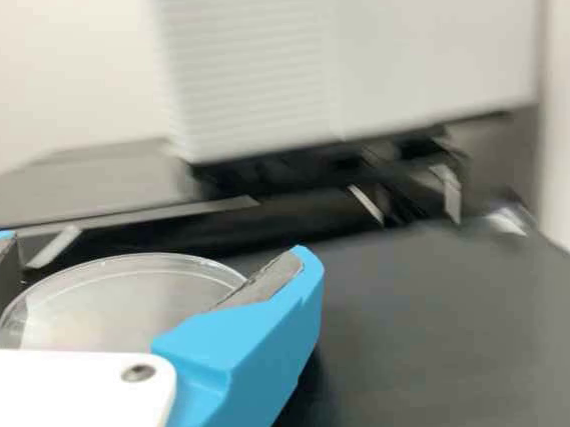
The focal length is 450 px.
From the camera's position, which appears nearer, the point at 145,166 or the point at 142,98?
the point at 145,166

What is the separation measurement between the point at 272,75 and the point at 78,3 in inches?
37.69

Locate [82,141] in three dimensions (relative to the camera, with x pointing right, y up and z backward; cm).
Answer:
(-53.0, 18.9, -118.5)

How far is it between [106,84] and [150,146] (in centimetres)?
37.6

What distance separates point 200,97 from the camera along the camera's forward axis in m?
0.347

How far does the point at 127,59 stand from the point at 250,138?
908 mm

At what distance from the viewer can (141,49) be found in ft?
3.694

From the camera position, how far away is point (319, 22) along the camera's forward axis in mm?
350

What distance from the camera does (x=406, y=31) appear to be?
0.365 meters

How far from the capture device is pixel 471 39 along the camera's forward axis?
0.375 metres

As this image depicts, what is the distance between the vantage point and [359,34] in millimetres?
360

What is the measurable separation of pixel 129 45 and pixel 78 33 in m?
0.121

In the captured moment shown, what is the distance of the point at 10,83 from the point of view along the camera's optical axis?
3.669 feet

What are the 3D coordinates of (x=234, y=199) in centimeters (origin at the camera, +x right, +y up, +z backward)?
(-4.9, 1.4, -43.6)

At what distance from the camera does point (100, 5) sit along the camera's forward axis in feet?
3.562

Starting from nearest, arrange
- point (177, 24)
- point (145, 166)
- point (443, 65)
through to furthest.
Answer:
1. point (177, 24)
2. point (443, 65)
3. point (145, 166)

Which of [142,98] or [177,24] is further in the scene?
[142,98]
